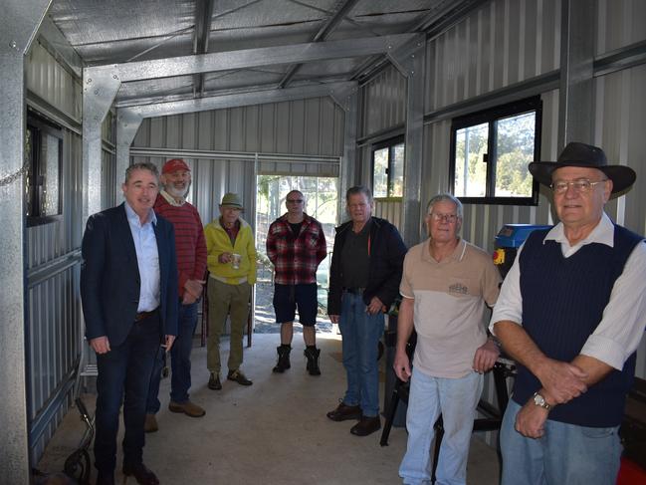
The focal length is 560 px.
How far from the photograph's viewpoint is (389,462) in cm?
348

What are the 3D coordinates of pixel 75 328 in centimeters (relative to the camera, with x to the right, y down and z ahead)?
(-188, 65, 425)

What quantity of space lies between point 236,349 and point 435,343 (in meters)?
2.58

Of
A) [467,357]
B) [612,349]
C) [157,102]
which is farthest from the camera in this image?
[157,102]

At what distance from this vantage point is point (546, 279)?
186cm

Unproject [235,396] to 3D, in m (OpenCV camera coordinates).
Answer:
(-0.71, 1.26, 4.56)

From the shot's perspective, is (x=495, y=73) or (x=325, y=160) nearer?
(x=495, y=73)

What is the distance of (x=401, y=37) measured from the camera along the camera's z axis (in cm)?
477

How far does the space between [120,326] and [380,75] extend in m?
4.31

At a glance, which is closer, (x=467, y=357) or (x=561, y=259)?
(x=561, y=259)

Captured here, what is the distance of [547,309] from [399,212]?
380 centimetres

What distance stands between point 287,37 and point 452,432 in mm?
3480

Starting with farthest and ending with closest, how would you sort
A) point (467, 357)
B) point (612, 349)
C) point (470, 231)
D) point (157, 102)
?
point (157, 102) → point (470, 231) → point (467, 357) → point (612, 349)

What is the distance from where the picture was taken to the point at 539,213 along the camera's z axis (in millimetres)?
3299

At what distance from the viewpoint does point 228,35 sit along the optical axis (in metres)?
4.42

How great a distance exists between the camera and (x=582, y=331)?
5.81 feet

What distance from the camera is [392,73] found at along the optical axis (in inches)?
225

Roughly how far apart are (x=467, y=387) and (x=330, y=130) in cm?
491

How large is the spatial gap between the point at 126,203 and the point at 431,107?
9.42 ft

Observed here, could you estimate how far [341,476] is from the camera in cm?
328

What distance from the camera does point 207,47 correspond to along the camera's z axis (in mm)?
4539

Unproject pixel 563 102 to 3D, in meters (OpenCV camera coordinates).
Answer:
(1.26, -0.73, 2.92)

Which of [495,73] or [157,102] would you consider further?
[157,102]
